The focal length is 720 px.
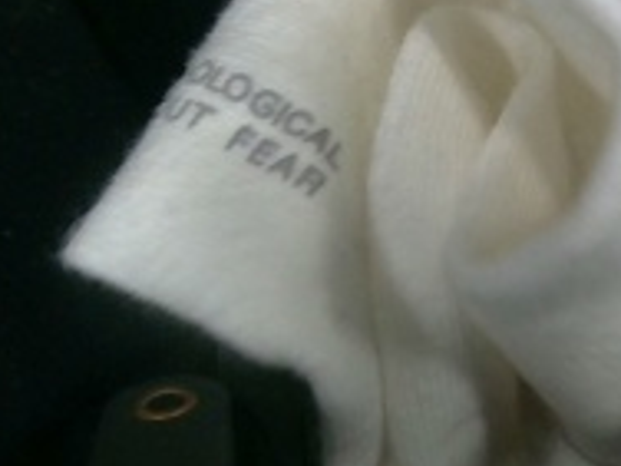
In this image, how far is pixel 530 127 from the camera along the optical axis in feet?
0.263

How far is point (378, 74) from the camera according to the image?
0.273 ft

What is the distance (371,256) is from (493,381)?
21 millimetres

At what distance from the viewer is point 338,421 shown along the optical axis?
84 mm

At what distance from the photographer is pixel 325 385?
0.084 metres

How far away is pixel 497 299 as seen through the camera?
2.98 inches

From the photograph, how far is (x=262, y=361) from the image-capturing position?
0.083 meters

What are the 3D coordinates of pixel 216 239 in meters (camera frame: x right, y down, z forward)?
(-0.010, 0.001, 0.082)

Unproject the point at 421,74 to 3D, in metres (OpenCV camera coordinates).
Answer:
(0.013, -0.018, 0.082)

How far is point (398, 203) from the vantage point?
83 mm

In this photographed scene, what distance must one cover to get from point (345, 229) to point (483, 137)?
0.019 metres

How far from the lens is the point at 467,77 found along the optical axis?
0.082 m

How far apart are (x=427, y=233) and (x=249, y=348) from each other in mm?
24

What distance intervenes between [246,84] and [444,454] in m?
0.048

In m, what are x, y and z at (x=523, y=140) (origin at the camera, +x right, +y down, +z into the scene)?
(0.025, -0.011, 0.080)

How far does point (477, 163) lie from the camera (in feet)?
0.266
